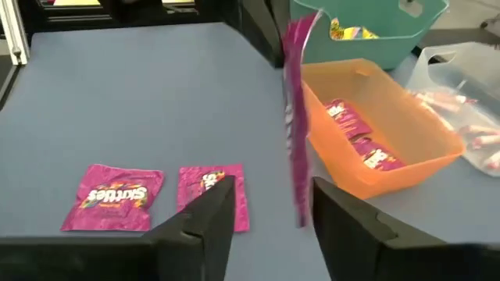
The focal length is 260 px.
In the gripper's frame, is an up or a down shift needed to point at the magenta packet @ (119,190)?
It's down.
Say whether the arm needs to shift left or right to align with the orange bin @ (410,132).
Right, that's it.
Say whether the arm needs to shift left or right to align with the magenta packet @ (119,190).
Left, that's it.
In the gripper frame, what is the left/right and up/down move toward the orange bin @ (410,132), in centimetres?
Move the gripper 18.9 cm to the right and 4.6 cm down.
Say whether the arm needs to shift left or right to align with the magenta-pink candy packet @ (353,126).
Right, that's it.
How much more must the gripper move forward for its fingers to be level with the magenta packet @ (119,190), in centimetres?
Roughly 12.9 cm.
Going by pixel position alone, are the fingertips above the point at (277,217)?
Yes.
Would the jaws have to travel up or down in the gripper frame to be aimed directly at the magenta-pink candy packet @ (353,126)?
It's down.
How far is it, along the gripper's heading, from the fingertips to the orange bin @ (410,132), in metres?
0.208 m in the pointing direction.
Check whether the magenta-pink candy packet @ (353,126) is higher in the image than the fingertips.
Yes.
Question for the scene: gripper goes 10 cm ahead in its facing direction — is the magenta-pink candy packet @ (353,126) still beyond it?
Yes.
